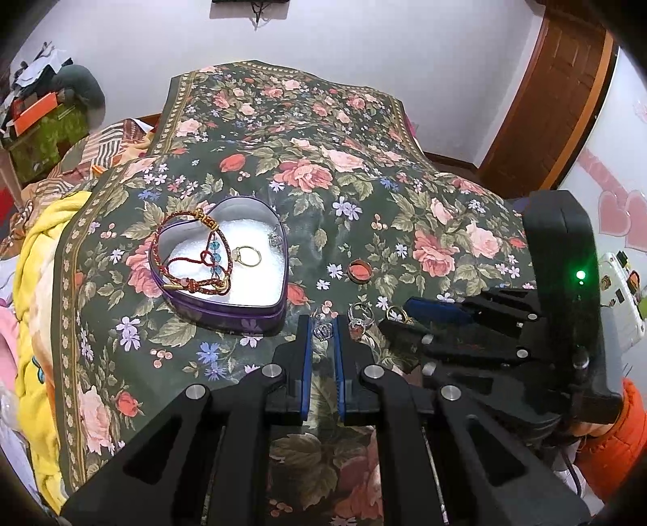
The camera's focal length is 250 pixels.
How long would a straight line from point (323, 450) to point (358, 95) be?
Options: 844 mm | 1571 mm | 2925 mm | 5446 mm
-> 844 mm
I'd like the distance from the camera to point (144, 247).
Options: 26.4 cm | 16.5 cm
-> 16.5 cm
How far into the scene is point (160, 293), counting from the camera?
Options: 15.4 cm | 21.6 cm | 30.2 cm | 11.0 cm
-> 15.4 cm
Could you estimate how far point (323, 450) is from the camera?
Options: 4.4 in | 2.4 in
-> 4.4 in
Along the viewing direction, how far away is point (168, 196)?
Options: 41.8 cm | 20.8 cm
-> 20.8 cm
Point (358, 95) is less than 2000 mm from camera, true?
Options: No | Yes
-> Yes
